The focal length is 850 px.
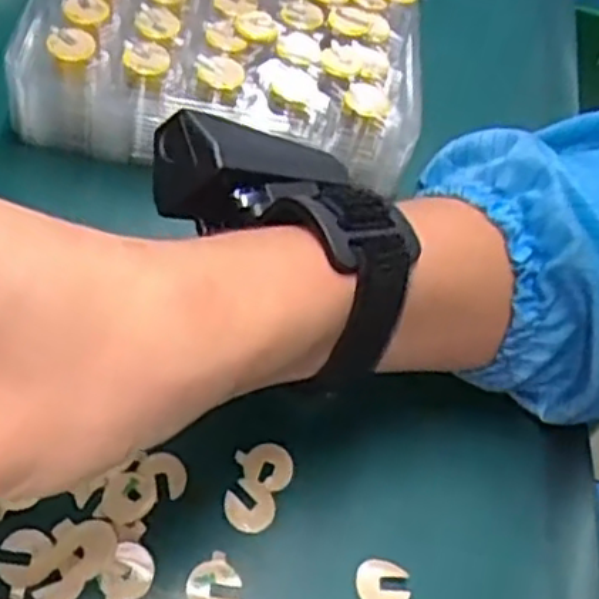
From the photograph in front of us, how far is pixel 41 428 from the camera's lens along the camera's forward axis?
19.1 cm

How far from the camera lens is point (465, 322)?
0.279m

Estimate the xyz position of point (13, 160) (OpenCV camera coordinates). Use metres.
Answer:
(-0.125, -0.061, 0.362)

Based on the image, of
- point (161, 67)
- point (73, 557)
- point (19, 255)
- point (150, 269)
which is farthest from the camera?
point (161, 67)

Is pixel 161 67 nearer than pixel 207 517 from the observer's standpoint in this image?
No

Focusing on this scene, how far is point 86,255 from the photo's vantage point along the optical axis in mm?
200

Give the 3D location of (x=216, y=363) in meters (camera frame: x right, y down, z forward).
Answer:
(-0.021, 0.016, 0.216)

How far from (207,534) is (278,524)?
0.025m

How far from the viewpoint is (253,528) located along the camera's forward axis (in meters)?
0.290

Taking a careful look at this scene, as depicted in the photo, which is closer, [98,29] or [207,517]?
[207,517]

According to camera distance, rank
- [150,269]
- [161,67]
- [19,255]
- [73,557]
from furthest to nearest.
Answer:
[161,67] > [73,557] > [150,269] > [19,255]

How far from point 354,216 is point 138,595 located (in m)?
0.136

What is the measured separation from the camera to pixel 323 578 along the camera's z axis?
28.5cm

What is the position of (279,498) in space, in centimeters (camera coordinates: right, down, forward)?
(-0.7, 6.8, 29.7)

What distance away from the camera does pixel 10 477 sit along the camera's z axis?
19.0 centimetres

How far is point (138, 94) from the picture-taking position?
1.138 feet

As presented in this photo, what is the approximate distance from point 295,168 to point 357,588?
14.1 cm

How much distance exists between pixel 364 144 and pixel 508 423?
127mm

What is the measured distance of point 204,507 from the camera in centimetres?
28.9

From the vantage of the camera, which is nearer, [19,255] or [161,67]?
[19,255]

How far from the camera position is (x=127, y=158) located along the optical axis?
1.193ft

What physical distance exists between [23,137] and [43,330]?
0.664ft
